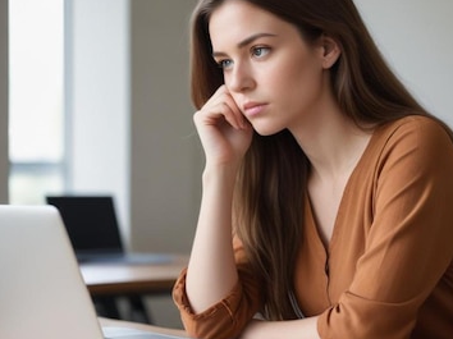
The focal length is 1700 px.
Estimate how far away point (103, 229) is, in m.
4.766
